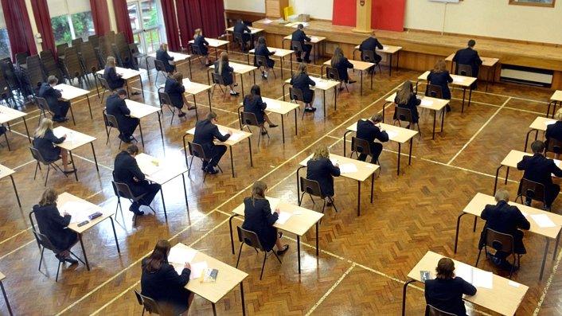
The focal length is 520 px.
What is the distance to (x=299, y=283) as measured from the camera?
21.5 ft

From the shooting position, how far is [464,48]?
12281 mm

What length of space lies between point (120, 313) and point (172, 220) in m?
2.01

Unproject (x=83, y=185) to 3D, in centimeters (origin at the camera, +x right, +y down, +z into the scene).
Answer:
(-347, 48, 917)

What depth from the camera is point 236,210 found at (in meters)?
6.76

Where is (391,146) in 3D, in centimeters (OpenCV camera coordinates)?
(211, -23, 998)

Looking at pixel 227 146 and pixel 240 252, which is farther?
pixel 227 146

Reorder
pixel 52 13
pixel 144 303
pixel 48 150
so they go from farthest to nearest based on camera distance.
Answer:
pixel 52 13
pixel 48 150
pixel 144 303

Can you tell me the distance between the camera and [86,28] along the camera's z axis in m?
15.0

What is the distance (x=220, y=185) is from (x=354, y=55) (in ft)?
25.5

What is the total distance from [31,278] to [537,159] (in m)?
7.03

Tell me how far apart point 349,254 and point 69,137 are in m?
5.40

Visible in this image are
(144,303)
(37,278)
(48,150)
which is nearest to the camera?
(144,303)

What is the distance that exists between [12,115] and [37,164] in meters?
1.25

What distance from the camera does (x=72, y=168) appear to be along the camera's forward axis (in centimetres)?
976

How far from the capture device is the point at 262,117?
1021 cm

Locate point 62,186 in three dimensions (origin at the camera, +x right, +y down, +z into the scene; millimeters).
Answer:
(-3846, 504, 9164)

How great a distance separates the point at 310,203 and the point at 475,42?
7449 millimetres

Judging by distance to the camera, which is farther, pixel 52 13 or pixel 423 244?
pixel 52 13

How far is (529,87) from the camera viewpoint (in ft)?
41.6

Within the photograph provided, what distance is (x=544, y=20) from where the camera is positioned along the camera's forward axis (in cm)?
1258

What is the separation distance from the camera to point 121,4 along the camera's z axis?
1516 cm

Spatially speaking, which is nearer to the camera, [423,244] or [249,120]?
[423,244]
